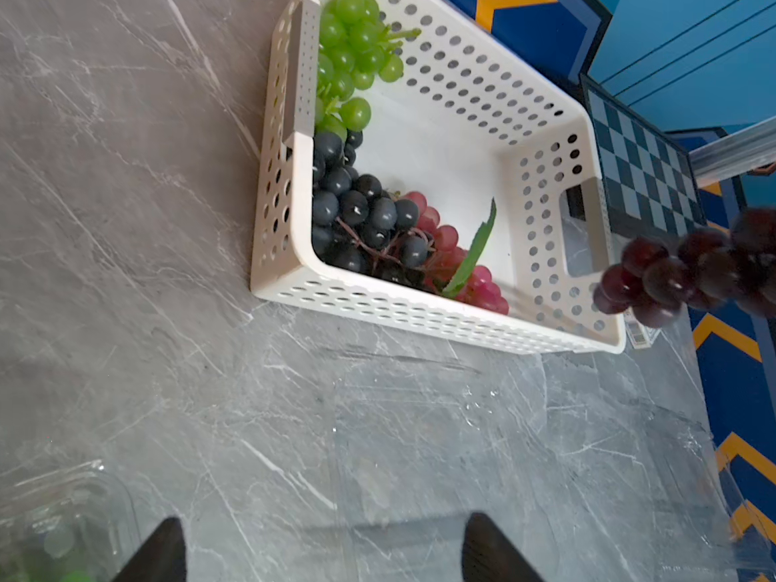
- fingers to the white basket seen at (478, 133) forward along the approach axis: 36.7 centimeters
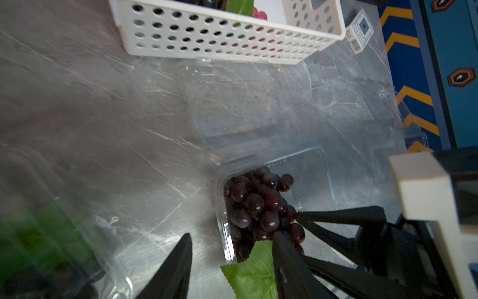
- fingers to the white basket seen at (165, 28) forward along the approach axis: 12.0 centimeters
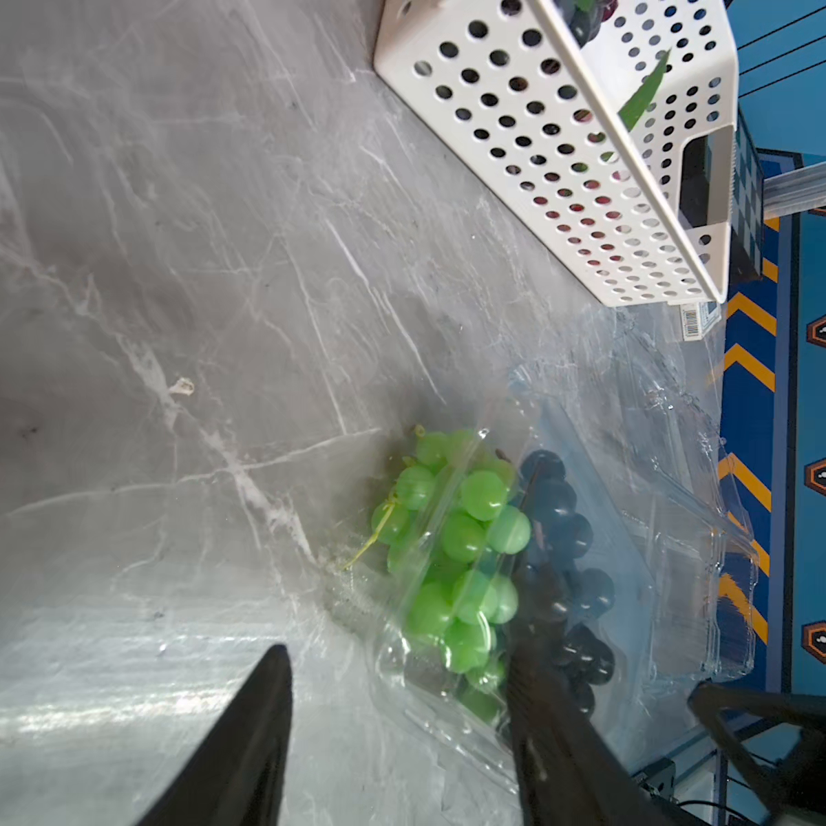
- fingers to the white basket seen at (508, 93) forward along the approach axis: 18.3 centimeters
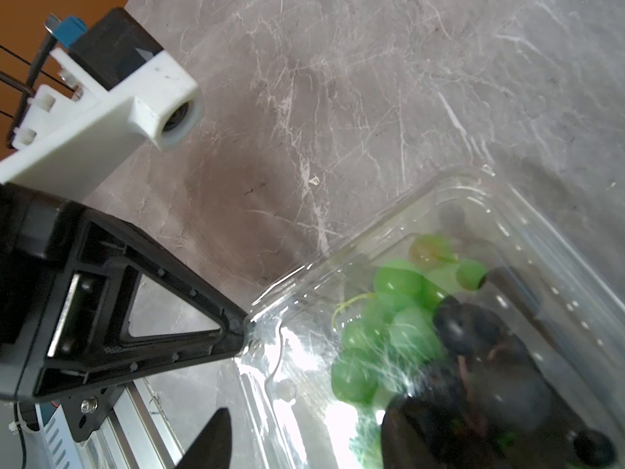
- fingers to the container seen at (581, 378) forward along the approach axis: 3.6 centimeters
